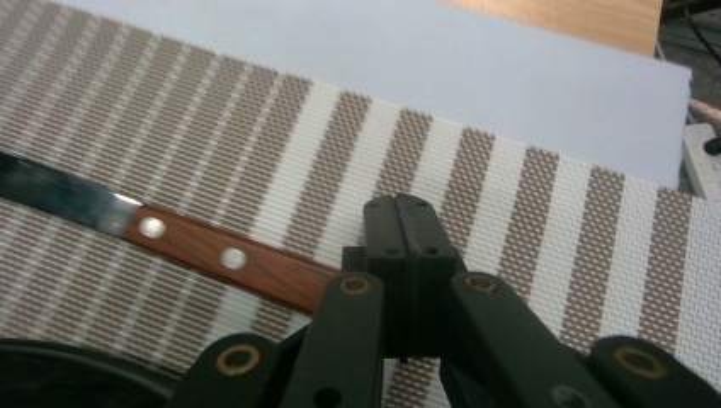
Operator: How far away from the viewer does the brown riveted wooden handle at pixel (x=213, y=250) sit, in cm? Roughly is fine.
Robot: About 11 centimeters from the camera.
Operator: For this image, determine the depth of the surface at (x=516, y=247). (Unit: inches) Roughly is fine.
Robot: About 5 inches.
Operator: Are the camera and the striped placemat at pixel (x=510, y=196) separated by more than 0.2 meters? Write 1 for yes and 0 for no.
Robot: 0
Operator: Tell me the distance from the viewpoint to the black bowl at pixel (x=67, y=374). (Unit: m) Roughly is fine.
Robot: Somewhere near 0.09 meters.
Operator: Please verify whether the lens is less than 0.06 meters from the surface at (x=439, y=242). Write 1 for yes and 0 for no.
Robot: 0
